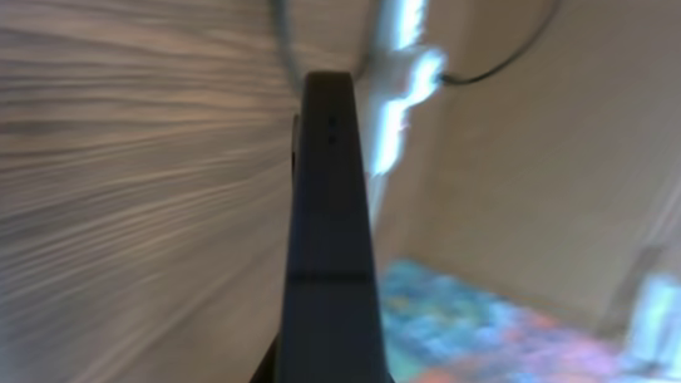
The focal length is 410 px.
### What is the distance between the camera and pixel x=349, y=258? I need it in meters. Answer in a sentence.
The distance from the camera to pixel x=349, y=258 is 0.073 meters.

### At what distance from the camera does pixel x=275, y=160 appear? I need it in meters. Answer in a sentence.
Relative to the camera, pixel x=275, y=160 sits at a depth of 0.307 meters.

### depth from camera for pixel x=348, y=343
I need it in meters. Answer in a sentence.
Relative to the camera, pixel x=348, y=343 sits at a depth of 0.062 meters.

